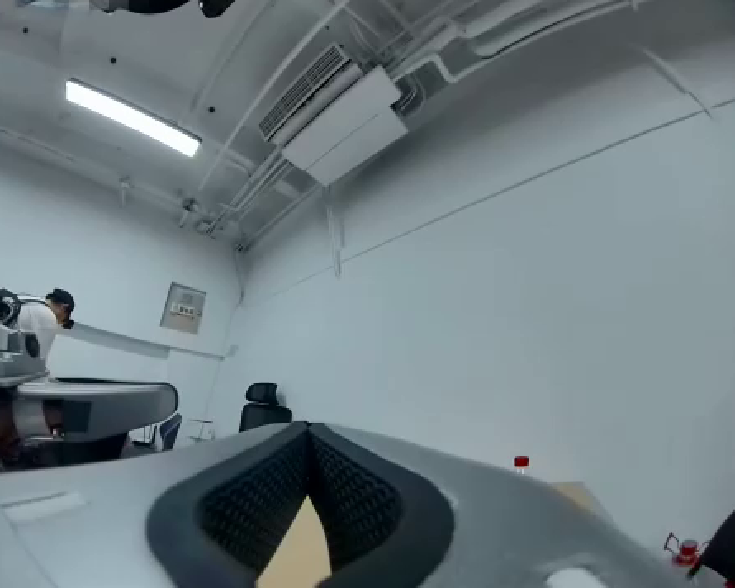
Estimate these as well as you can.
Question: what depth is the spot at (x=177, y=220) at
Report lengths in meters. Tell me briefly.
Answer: The spot at (x=177, y=220) sits about 2.36 m away.

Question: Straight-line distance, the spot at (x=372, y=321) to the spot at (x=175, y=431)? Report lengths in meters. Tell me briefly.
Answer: Best guess: 1.62 m.

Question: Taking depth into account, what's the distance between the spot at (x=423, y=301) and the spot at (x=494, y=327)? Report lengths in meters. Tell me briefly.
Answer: They're about 0.39 m apart.

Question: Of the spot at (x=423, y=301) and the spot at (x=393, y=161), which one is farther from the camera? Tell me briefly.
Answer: The spot at (x=393, y=161) is farther.

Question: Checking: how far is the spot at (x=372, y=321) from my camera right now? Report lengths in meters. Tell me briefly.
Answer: Roughly 1.50 m from the viewpoint.

